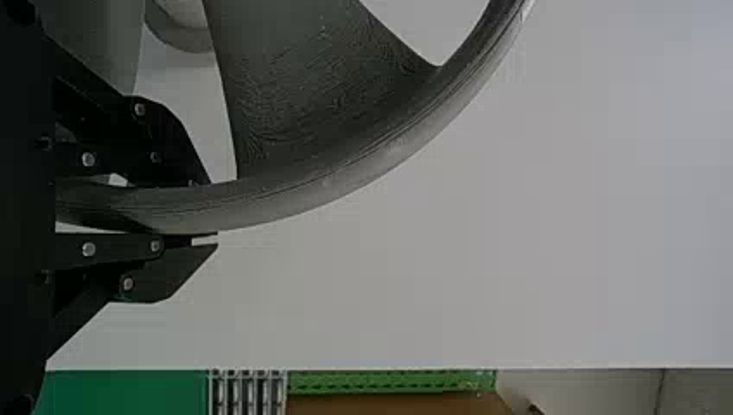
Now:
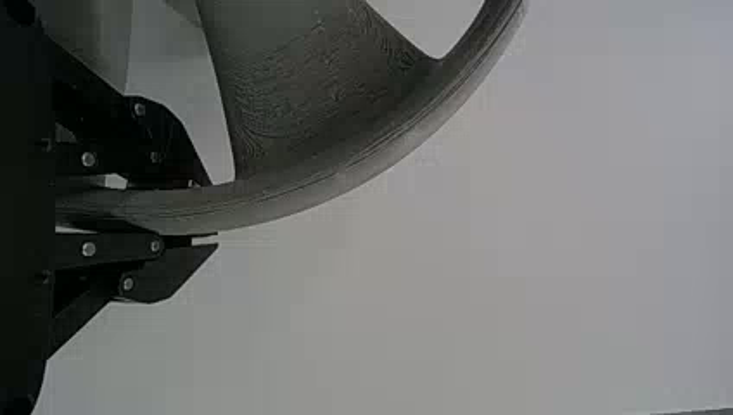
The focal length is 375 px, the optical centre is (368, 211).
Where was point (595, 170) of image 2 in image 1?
[495, 186]
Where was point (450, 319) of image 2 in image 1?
[369, 286]
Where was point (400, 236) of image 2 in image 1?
[337, 222]
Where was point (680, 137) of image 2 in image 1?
[566, 166]
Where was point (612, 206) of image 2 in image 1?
[504, 215]
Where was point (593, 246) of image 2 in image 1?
[485, 243]
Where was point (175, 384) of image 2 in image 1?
[161, 316]
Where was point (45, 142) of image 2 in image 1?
on the gripper
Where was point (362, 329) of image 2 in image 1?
[302, 288]
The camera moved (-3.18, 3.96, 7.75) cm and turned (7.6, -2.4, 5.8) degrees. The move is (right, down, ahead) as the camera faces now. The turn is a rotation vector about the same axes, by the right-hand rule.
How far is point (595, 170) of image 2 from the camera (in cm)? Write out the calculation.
Same point in image 1: (495, 186)
Lens distortion: small
Without the rotation = (495, 186) rotated by (-7.6, 2.4, -5.8) degrees = (512, 222)
Parallax in x = 512 − 595 = -83 px
Pixels from centre = 512 − 368 = 144 px
Depth = (focal length × move right − pixels from centre × move ahead) / parallax = (375 × (-3.18) − 144 × 7.75) / (-83) = (-1192.5 − 1116) / (-83) = -2308.5 / (-83) = 27.8 cm
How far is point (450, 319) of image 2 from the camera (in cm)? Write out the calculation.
Same point in image 1: (369, 286)
Lens distortion: small
Without the rotation = (369, 286) rotated by (-7.6, 2.4, -5.8) degrees = (395, 338)
Parallax in x = 395 − 450 = -55 px
Pixels from centre = 395 − 368 = 27 px
Depth = (focal length × move right − pixels from centre × move ahead) / parallax = (375 × (-3.18) − 27 × 7.75) / (-55) = (-1192.5 − 209.25) / (-55) = -1401.75 / (-55) = 25.5 cm
